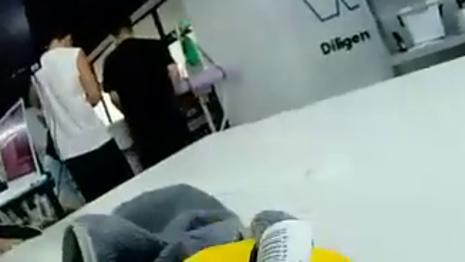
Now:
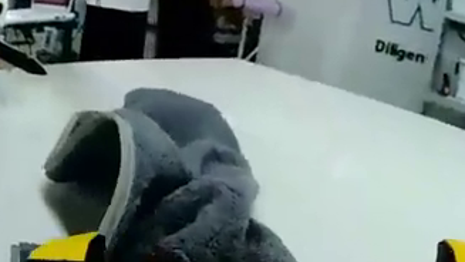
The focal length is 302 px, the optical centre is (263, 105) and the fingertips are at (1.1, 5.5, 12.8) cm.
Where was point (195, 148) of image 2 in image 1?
[175, 224]
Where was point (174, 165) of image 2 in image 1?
[141, 241]
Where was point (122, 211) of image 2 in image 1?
out of view
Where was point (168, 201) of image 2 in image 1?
out of view
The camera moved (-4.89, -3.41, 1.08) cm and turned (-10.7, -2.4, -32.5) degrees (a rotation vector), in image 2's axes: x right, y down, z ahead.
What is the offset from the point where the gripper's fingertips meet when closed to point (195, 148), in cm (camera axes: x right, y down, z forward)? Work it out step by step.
Match in image 1: (175, 224)
Lens distortion: too large to triangulate
Depth by eye ≈ 26.9 cm
Right of the camera ≈ -6.2 cm
Down from the camera ≈ 4.0 cm
From the fingertips = (right, down, depth) - fingertips = (-6.2, 4.0, 26.9) - (1.1, 5.5, 12.8) = (-7.3, -1.5, 14.1) cm
If I closed now, would that point be between the fingertips? no
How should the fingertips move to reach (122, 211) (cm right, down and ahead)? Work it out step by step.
Match in image 1: out of view, so can't triangulate
Depth by eye ≈ 13.3 cm
Right of the camera ≈ -7.1 cm
Down from the camera ≈ 5.3 cm
From the fingertips = (right, down, depth) - fingertips = (-7.1, 5.3, 13.3) - (1.1, 5.5, 12.8) = (-8.2, -0.2, 0.5) cm
If I closed now, would that point be between the fingertips? no
